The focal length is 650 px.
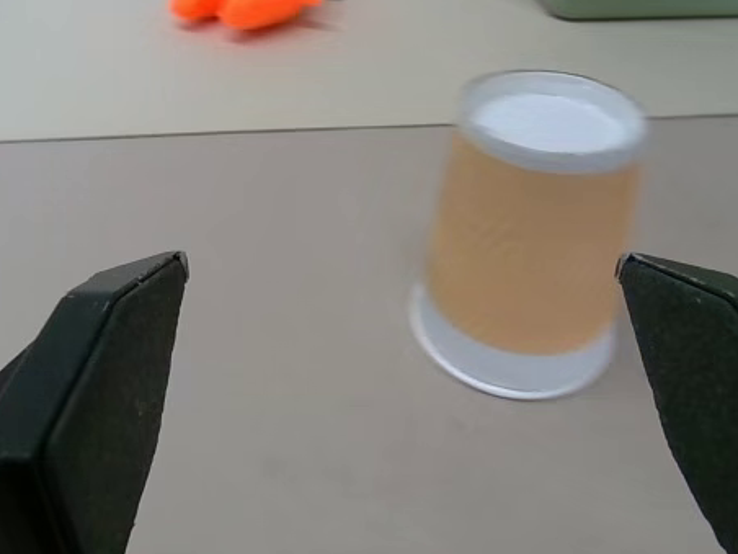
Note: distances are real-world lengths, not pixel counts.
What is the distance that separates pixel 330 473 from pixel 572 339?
0.297 feet

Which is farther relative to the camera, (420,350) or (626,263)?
(420,350)

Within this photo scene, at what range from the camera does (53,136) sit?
355mm

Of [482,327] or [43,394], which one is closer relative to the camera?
[43,394]

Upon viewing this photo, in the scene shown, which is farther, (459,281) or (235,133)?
(235,133)

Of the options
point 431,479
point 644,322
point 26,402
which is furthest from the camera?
point 431,479

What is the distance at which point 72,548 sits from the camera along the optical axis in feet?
0.213

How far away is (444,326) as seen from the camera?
0.219 m

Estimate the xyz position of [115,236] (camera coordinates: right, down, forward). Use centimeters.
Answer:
(-11.3, -1.8, 28.6)

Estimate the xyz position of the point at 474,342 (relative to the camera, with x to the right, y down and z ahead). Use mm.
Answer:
(35, 21, 215)

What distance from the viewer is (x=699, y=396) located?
84mm

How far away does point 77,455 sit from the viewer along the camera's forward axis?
0.064 meters

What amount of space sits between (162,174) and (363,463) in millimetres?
196

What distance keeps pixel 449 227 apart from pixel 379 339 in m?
0.056

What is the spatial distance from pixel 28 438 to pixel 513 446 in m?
0.166

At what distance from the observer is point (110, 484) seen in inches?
2.83

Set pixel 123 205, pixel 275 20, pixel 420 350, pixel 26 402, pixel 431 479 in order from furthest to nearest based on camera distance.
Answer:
pixel 275 20
pixel 123 205
pixel 420 350
pixel 431 479
pixel 26 402

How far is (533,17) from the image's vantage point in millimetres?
469

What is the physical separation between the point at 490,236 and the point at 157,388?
125mm

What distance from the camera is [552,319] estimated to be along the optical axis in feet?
0.690

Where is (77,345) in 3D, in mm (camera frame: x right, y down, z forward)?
(-31, 7, 69)

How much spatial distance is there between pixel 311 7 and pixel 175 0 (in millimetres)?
102

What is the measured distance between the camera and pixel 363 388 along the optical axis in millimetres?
220
